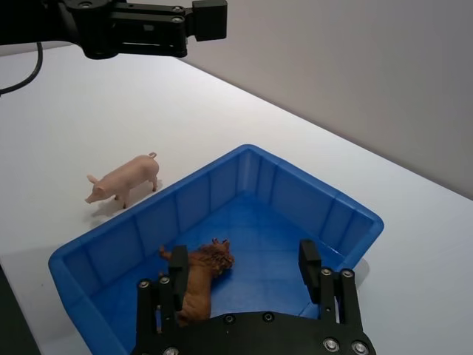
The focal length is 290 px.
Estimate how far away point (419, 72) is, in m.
0.394
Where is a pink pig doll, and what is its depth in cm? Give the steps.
Position in the image: (124, 180)
Opposite edges: (85, 200), (158, 171)
Apparent size = √((158 - 85)² + (200 - 171)²) = 79 px
Real size ≈ 8.9 cm
Distance = focal length × real size / apparent size = 290 × 8.9 / 79 = 32.7 cm
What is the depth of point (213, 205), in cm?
35.1
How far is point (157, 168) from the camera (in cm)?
36.6
